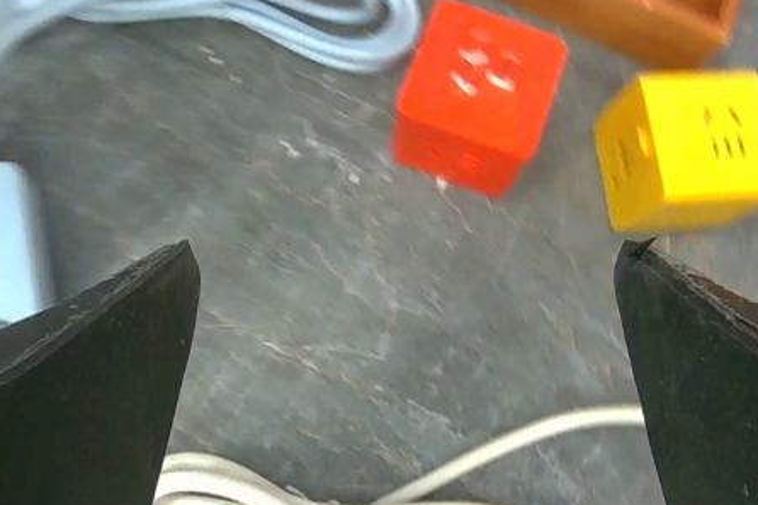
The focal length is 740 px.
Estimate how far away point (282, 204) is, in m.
0.342
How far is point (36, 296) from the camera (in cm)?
28.8
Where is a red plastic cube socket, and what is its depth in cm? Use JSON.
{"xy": [485, 72], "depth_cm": 31.2}
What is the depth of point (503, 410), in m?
0.327
